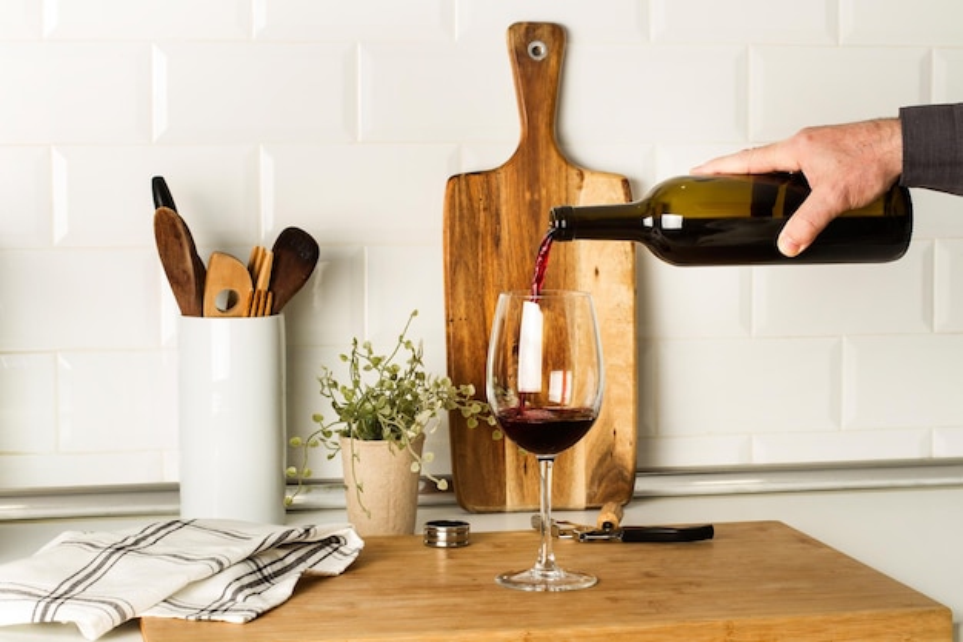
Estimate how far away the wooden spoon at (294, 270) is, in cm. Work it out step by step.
Opposite edges: (287, 227), (280, 312)
Real size across the line of sight: about 7.7 cm
Size in pixels = sqrt((287 - 280)^2 + (312 - 227)^2) = 85 px
Focal length: about 2070 px
Depth = focal length * real size / size in pixels = 2070 * 7.7 / 85 = 187.5 cm
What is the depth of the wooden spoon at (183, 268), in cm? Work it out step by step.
Opposite edges: (160, 207), (201, 316)
Real size across the line of sight: about 10.3 cm
Size in pixels = sqrt((201 - 160)^2 + (316 - 207)^2) = 116 px
Depth = focal length * real size / size in pixels = 2070 * 10.3 / 116 = 183.8 cm
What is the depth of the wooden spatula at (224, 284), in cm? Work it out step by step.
Opposite edges: (226, 253), (226, 317)
Real size across the line of sight: about 5.7 cm
Size in pixels = 317 - 253 = 64 px
Depth = focal length * real size / size in pixels = 2070 * 5.7 / 64 = 184.4 cm
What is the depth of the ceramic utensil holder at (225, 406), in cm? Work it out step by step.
Opposite edges: (232, 317), (232, 520)
Real size across the line of sight: about 17.9 cm
Size in pixels = 520 - 317 = 203 px
Depth = focal length * real size / size in pixels = 2070 * 17.9 / 203 = 182.5 cm
